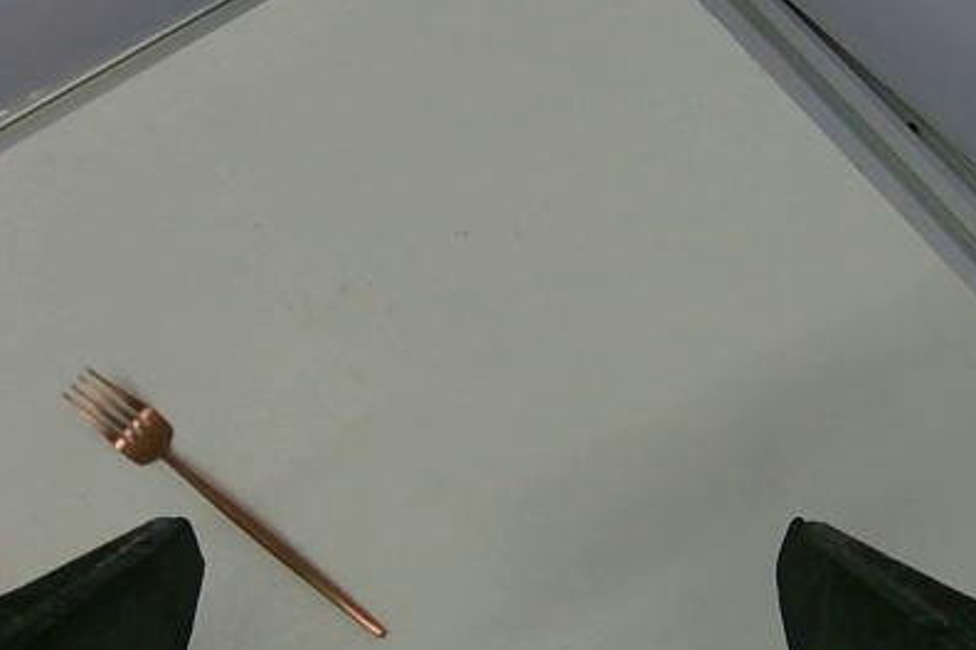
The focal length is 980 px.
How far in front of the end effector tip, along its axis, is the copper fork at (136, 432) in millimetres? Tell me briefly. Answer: Roughly 229 mm ahead of the tips.
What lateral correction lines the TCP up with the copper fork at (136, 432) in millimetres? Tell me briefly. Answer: 176 mm to the left or so.
